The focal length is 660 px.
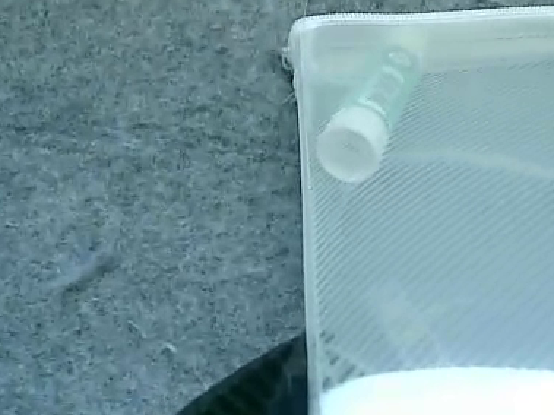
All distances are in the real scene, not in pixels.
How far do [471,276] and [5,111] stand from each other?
0.662ft

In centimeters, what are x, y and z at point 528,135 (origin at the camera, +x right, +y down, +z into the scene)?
(9.3, -2.7, 24.0)

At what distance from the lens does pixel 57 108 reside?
0.29 metres

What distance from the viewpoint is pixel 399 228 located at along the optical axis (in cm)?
24.3

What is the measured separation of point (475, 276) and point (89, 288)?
0.517ft

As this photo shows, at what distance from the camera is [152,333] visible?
27.7 centimetres

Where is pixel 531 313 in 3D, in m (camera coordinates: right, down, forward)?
(0.092, 0.038, 0.232)

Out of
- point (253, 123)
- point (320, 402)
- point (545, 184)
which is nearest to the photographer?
point (320, 402)

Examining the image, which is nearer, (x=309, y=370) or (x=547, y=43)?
(x=309, y=370)

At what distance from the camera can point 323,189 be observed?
0.824ft

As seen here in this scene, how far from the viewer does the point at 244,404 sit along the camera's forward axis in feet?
0.37

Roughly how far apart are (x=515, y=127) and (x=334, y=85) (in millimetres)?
70

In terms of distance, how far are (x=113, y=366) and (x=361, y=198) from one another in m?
0.13

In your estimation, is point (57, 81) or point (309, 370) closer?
point (309, 370)

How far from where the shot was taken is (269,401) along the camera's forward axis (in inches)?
4.53

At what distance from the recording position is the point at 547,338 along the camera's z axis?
22.9 cm

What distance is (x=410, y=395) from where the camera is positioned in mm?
107
